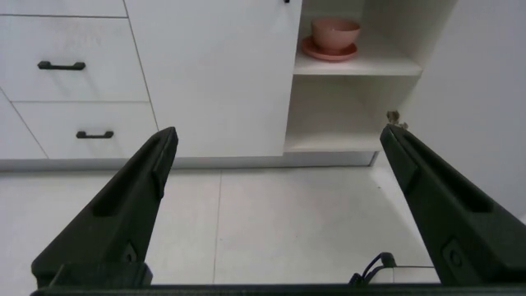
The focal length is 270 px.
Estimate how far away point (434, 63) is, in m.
0.725
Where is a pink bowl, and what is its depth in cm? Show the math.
Position in the image: (334, 31)
Edges: (312, 35), (357, 35)
Apparent size = 357 - 312 = 45 px
True size ≈ 12.9 cm
Depth = focal length * true size / apparent size = 270 * 12.9 / 45 = 77.4 cm
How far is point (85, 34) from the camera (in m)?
0.630
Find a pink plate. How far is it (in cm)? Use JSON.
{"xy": [313, 50], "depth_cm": 79.7}
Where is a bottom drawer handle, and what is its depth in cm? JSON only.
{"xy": [80, 135], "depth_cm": 79.8}
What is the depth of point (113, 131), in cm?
81.1
